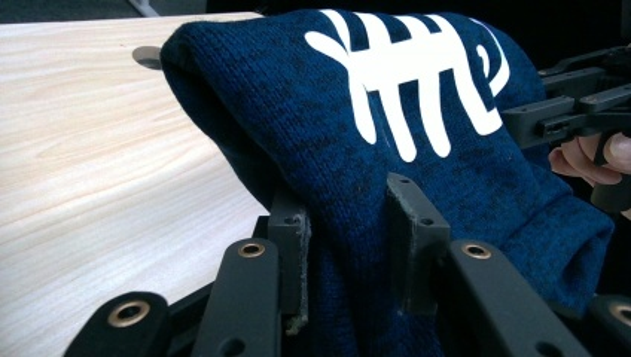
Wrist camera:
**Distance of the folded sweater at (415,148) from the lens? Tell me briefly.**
12.6 cm.

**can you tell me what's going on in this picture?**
a dark gripper is holding a piece of dark blue knit clothing with a white design over a light wood table, while a hand and another gripper are at the right.

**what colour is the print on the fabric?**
the print on the fabric is white.

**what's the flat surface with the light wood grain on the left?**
a wooden tabletop

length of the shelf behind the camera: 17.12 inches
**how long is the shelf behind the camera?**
17.12 inches

